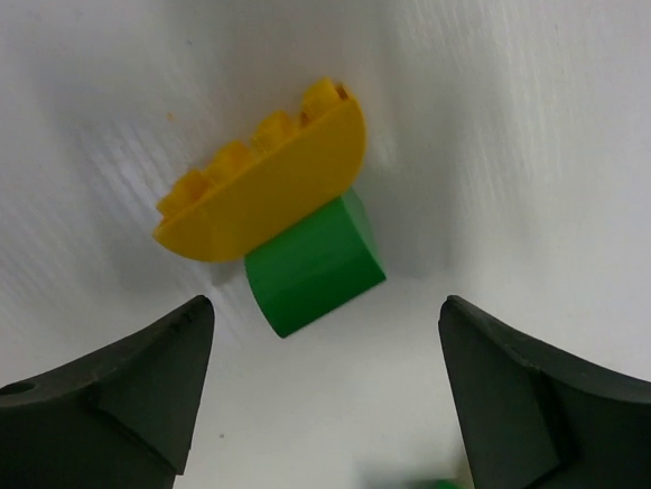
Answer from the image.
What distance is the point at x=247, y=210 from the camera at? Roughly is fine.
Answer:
122 mm.
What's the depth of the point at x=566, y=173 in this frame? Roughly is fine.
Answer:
The point at x=566, y=173 sits about 147 mm away.
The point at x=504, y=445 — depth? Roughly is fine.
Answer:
The depth is 95 mm.
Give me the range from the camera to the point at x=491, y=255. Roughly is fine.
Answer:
Roughly 160 mm.
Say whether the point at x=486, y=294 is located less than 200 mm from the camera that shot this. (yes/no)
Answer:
yes
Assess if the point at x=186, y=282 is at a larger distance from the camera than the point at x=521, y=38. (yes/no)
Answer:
yes
